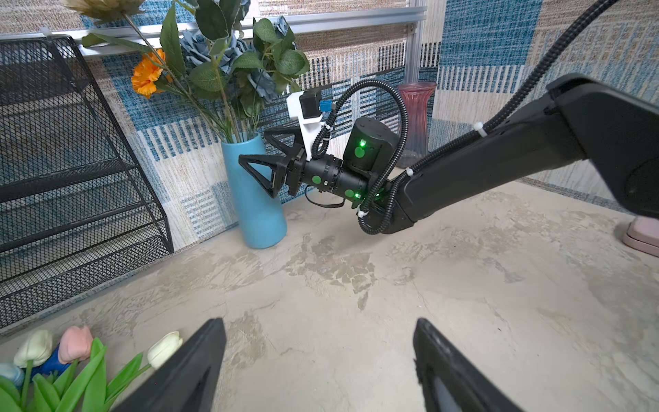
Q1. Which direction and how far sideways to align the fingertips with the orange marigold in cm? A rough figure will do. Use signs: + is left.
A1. +25

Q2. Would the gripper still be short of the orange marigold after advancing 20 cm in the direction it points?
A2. yep

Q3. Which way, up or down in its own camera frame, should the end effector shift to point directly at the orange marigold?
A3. up

